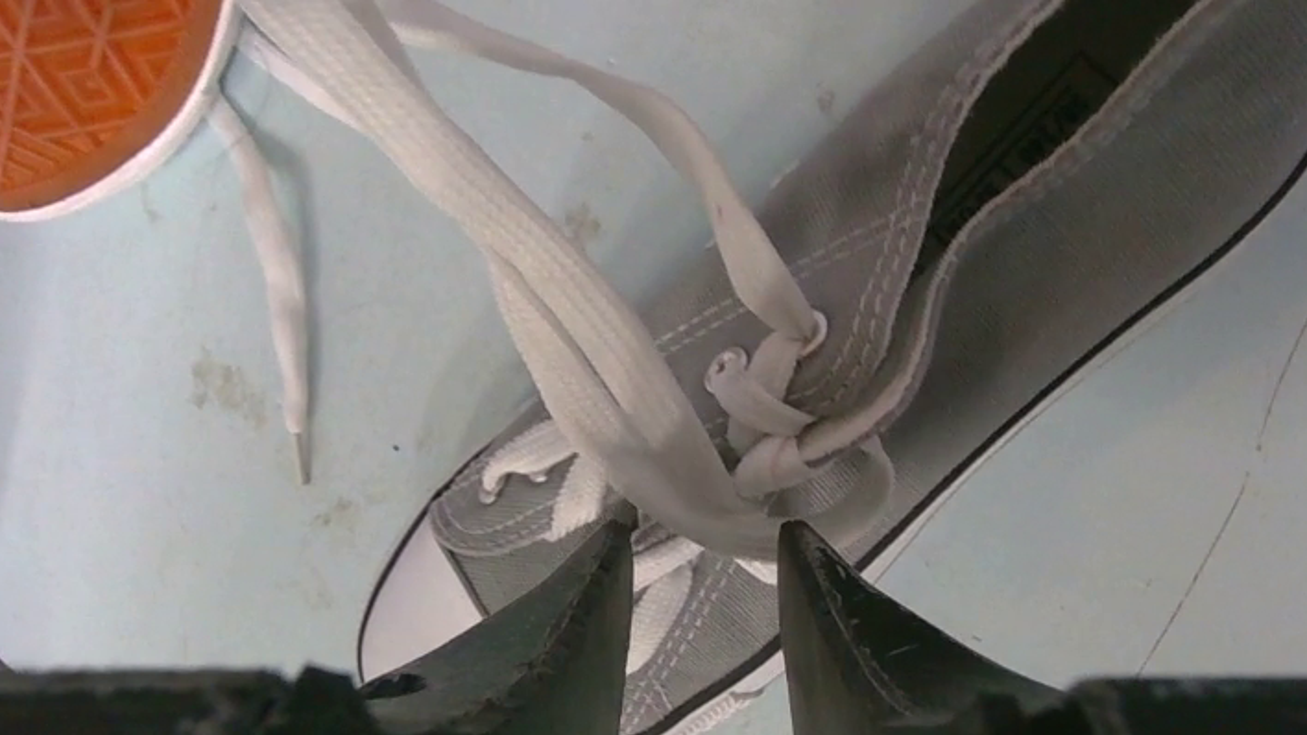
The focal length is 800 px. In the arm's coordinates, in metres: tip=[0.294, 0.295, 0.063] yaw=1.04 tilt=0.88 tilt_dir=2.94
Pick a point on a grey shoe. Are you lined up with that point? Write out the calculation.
Grey shoe: at (1086, 139)
Spot straight below the gripper: (700, 539)
Error right in the image ≈ 0.065 m
Error up in the image ≈ 0.067 m
Image right, in the arm's axes = (cos(yaw), sin(yaw)) = (cos(1.04), sin(1.04)) = (0.506, 0.862)
Image up, in the arm's axes = (-sin(yaw), cos(yaw)) = (-0.862, 0.506)
Move = error right · image right + error up · image up = 0.065 · (0.506, 0.862) + 0.067 · (-0.862, 0.506) = (-0.025, 0.090) m
New position = tip + move = (0.294, 0.295) + (-0.025, 0.090) = (0.269, 0.385) m
Distance to move = √((-0.025)² + 0.090²) = 0.093 m
Lined up (within 0.02 m)? 0.093 ≥ 0.02, so no
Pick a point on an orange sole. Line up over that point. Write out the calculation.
Orange sole: at (54, 78)
Spot straight below the gripper: (700, 539)
Error right in the image ≈ -0.207 m
Error up in the image ≈ 0.122 m
Image right, in the arm's axes = (cos(yaw), sin(yaw)) = (cos(1.04), sin(1.04)) = (0.506, 0.862)
Image up, in the arm's axes = (-sin(yaw), cos(yaw)) = (-0.862, 0.506)
Move = error right · image right + error up · image up = -0.207 · (0.506, 0.862) + 0.122 · (-0.862, 0.506) = (-0.210, -0.117) m
New position = tip + move = (0.294, 0.295) + (-0.210, -0.117) = (0.084, 0.178) m
Distance to move = √((-0.210)² + (-0.117)²) = 0.240 m
Already lined up (within 0.02 m)? 0.240 ≥ 0.02, so no
